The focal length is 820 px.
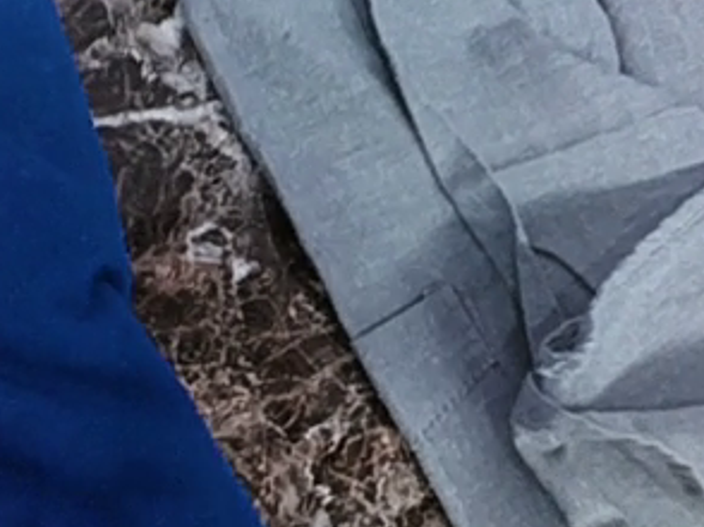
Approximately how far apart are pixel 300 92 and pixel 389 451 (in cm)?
9.0

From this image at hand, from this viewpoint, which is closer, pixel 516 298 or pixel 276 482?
pixel 276 482

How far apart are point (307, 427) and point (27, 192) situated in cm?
7.9

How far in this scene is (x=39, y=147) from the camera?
0.515 feet

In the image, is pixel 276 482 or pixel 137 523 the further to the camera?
pixel 276 482

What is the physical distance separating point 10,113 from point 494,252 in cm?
12.3

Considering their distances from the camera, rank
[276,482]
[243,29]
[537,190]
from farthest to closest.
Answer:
[537,190] > [243,29] > [276,482]

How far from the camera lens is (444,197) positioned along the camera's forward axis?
212 millimetres

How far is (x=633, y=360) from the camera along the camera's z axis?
0.194m

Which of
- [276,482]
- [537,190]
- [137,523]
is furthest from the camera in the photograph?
[537,190]

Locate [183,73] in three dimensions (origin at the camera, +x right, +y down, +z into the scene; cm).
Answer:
(-4.3, -4.6, 19.9)

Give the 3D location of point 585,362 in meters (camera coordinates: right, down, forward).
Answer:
(0.052, 0.023, 0.179)

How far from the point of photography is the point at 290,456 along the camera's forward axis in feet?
0.588

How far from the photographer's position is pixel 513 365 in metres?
0.205

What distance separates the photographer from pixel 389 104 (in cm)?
21.4

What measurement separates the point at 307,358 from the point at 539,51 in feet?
0.376

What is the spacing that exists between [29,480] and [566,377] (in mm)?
111

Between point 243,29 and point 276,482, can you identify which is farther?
point 243,29

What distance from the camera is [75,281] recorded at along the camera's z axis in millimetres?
150

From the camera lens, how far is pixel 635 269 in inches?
7.63

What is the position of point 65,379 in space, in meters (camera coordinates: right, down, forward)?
(-0.051, 0.021, 0.139)

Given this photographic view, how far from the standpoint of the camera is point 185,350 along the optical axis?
17.7 centimetres
